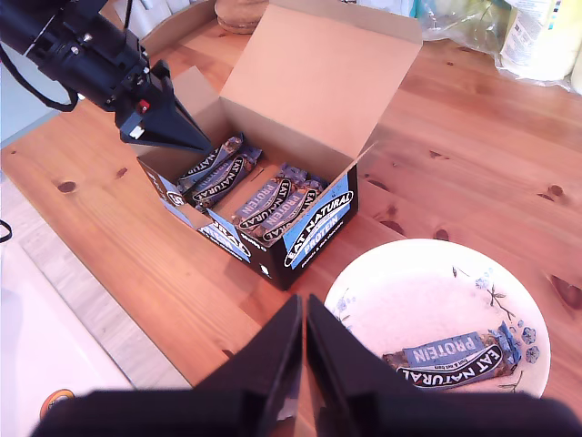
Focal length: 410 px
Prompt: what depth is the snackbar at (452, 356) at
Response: 35.7 centimetres

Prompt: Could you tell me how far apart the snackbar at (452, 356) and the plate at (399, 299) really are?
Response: 7.7 centimetres

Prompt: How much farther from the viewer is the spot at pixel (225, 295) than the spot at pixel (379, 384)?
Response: 38.4 centimetres

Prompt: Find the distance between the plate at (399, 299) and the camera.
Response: 41.7 centimetres

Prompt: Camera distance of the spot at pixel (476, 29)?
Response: 65.2 centimetres

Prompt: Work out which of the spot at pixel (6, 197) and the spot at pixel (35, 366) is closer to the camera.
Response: the spot at pixel (35, 366)

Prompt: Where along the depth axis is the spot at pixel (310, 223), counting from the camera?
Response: 41.7 centimetres

